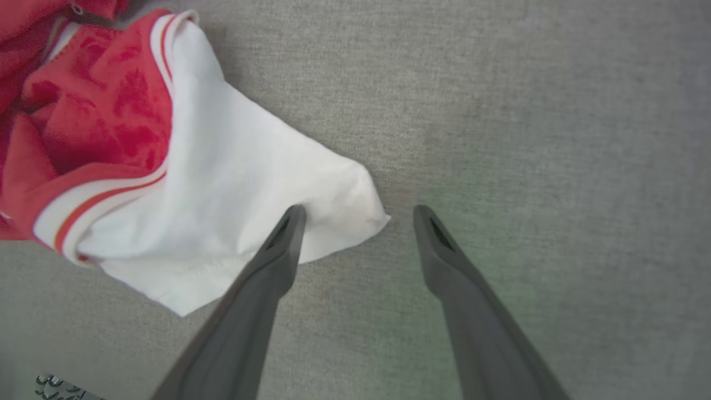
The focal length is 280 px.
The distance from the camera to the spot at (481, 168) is 4.3 in.
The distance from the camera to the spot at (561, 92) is 4.0 in.
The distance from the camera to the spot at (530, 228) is 4.2 in.
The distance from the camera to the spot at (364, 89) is 4.5 in.
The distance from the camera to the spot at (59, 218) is 3.6 in.
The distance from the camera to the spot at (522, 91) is 4.1 in.
